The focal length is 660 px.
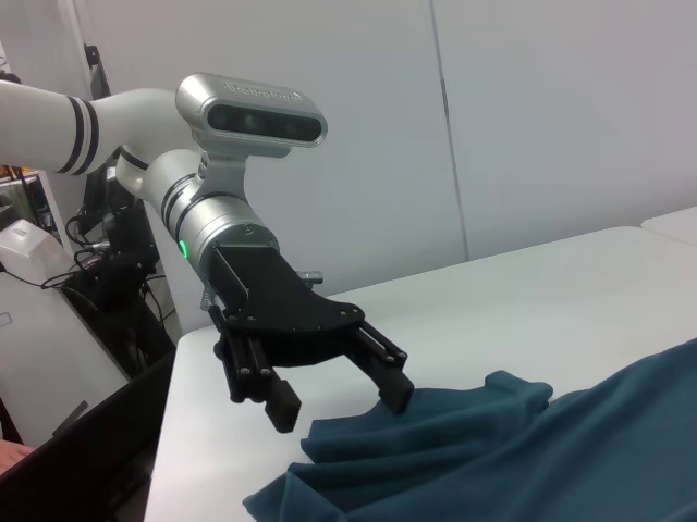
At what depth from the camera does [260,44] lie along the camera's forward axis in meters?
0.791

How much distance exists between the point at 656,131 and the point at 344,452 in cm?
67.9

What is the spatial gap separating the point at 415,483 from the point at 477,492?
4.0 cm

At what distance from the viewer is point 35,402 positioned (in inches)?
70.09

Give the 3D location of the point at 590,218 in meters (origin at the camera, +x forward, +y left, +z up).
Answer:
(0.913, -0.325, 0.063)

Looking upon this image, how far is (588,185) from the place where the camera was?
2.959 feet

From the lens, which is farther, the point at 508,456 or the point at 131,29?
the point at 131,29

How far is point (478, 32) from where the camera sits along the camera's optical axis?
2.738 feet

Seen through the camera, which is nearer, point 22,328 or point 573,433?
point 573,433

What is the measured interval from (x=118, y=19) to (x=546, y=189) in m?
0.573

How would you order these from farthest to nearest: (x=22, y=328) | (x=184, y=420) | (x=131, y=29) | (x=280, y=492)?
(x=22, y=328) > (x=131, y=29) > (x=184, y=420) > (x=280, y=492)

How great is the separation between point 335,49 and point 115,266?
0.992 meters

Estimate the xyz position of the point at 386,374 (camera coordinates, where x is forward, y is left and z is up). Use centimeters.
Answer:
(38.6, -1.8, -6.5)

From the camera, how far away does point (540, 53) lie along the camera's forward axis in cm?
85.1

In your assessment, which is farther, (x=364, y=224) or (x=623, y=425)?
(x=364, y=224)

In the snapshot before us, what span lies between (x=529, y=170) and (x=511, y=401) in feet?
1.592

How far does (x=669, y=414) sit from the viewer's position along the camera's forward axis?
43.0cm

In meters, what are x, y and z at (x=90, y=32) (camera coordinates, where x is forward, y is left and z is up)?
(0.752, 0.298, 0.262)

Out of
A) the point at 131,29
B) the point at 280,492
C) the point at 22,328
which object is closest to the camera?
the point at 280,492

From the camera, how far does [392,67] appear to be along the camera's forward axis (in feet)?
2.723

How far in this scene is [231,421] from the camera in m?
0.566

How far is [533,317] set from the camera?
64.0 cm

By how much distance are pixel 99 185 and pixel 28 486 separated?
43.74 inches
